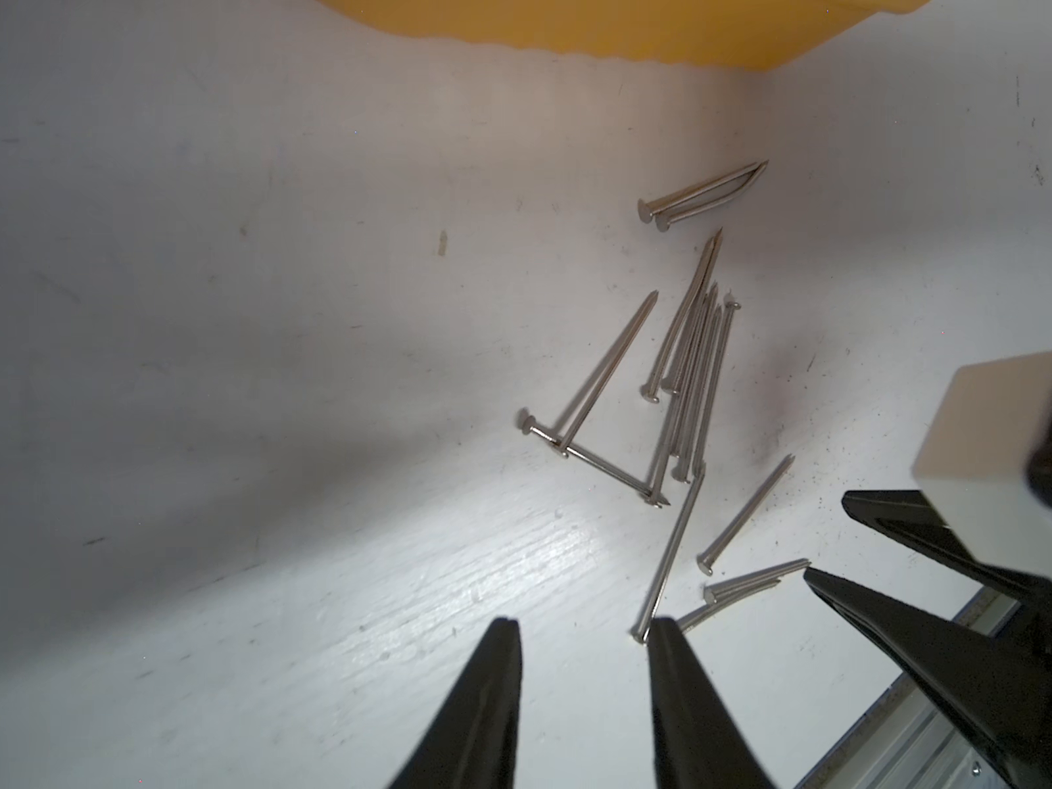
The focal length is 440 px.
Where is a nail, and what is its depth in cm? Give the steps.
Position in the image: (717, 546)
Endpoints: (701, 569), (774, 470)
Apparent size = sqrt((774 - 701)^2 + (569 - 470)^2) = 123 px
Actual size: about 6.0 cm
Distance from the camera = focal length * actual size / apparent size = 440 * 6.0 / 123 = 21.5 cm
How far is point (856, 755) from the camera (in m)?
0.267
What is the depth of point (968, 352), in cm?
31.6
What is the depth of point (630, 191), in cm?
17.4
